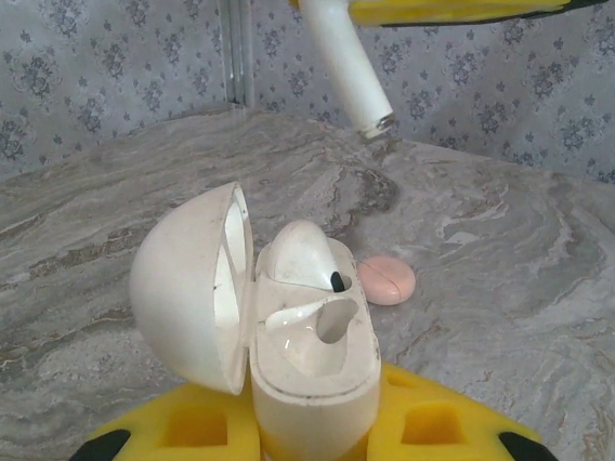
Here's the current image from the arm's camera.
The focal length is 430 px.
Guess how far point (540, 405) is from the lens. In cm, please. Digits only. 26.5
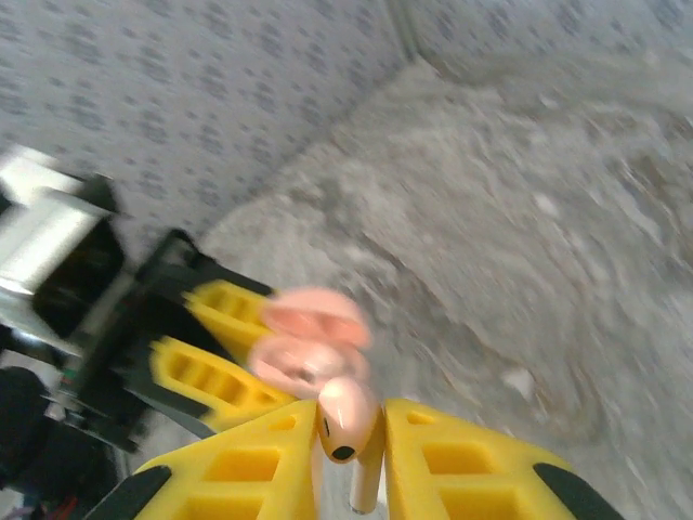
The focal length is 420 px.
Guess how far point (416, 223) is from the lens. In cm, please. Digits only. 45.7
